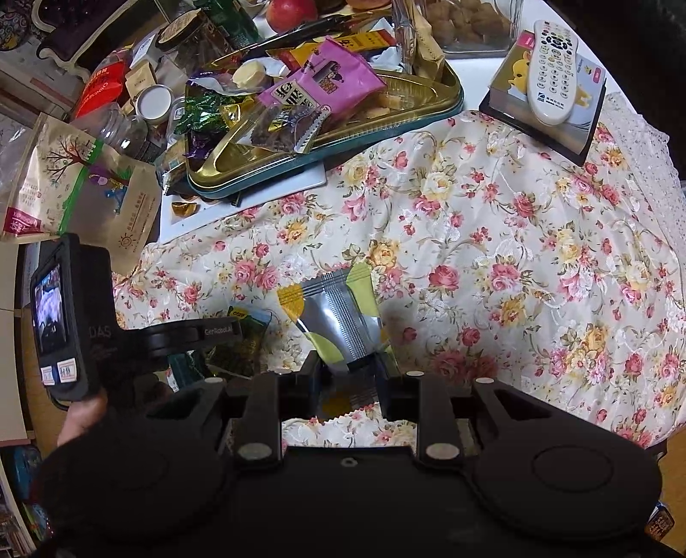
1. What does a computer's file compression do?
It makes files take up less storage space.
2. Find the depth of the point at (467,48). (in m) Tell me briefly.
About 0.298 m from the camera.
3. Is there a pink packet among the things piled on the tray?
Yes, there is.
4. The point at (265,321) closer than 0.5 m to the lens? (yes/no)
Yes.
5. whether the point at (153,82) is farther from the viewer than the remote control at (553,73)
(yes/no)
Yes.
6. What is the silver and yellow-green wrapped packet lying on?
The floral tablecloth.
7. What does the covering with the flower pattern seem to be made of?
It seems to be made of fabric.
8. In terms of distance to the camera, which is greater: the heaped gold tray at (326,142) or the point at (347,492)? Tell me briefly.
The heaped gold tray at (326,142), I'd say.
